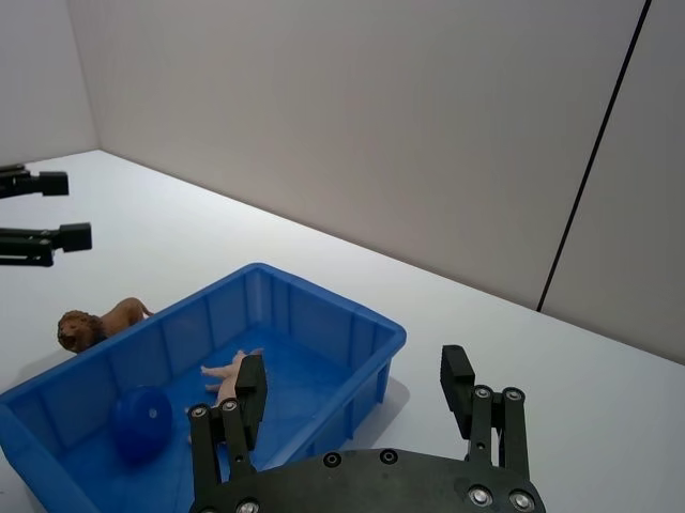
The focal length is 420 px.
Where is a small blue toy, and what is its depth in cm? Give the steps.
Location: (141, 419)
Edge pixels: (127, 392), (157, 453)
Apparent span = sqrt((157 - 127)**2 + (453 - 392)**2) = 68 px
Real span ~ 5.1 cm
Depth = focal length * real span / apparent span = 420 * 5.1 / 68 = 31.5 cm
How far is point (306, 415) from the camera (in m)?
0.357
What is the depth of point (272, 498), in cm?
9.6
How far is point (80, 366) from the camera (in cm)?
30.1
